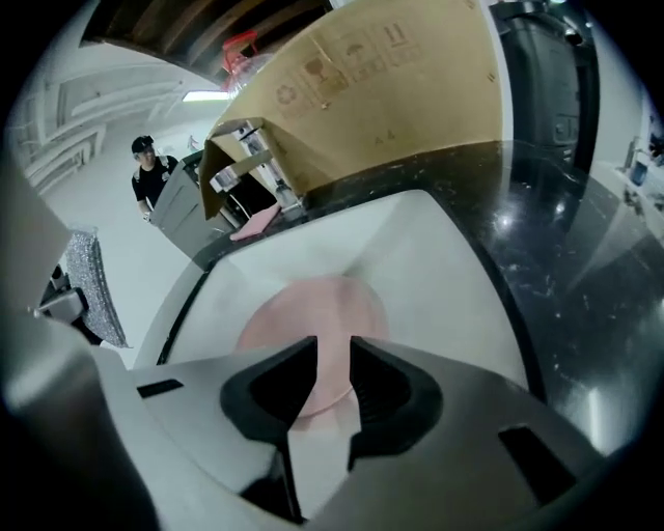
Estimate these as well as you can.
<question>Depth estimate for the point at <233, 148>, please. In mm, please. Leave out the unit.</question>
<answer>242</answer>
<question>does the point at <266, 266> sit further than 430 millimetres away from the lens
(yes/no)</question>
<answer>no</answer>
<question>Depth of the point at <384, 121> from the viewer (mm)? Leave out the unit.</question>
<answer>195</answer>
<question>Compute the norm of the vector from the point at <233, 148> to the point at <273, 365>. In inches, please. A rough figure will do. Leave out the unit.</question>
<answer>15</answer>
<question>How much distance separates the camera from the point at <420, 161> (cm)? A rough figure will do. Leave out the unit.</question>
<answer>21</answer>
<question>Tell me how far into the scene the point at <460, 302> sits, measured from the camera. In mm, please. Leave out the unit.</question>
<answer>78</answer>
